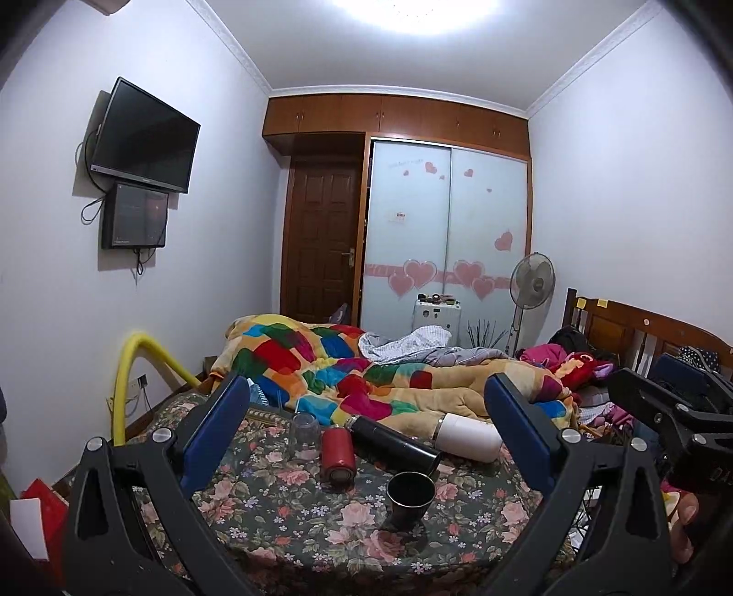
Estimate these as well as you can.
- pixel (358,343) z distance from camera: 1.33 m.
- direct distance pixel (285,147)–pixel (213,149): 1.24 m.
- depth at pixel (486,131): 2.16 m.
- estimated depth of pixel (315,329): 1.43 m.
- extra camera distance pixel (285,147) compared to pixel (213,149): 1.08 m.
